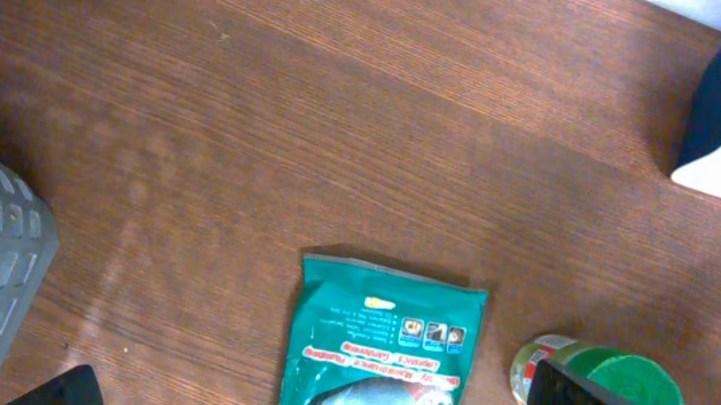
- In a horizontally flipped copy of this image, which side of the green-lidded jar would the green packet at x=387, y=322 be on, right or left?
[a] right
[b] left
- a
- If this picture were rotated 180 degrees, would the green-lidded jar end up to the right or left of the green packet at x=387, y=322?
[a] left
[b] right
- a
